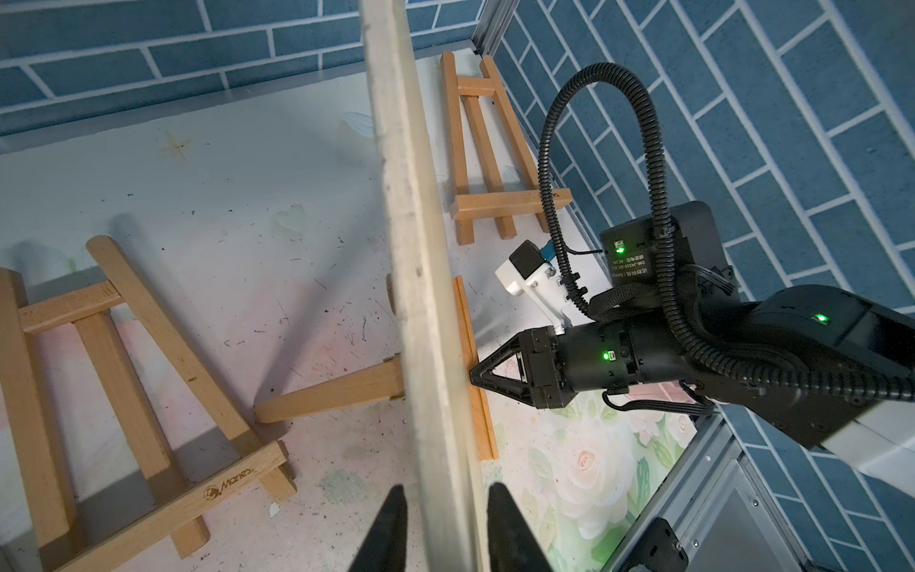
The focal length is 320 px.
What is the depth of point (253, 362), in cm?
33.1
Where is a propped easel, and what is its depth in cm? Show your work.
Location: (497, 203)
Edge pixels: (470, 77), (502, 238)
Size in pixels = √((502 − 470)² + (238 − 77)²) = 164 px
Actual size ≈ 22.9 cm
Depth = focal length × actual size / size in pixels = 320 × 22.9 / 164 = 44.7 cm
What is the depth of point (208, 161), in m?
0.357
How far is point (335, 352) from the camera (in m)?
0.361
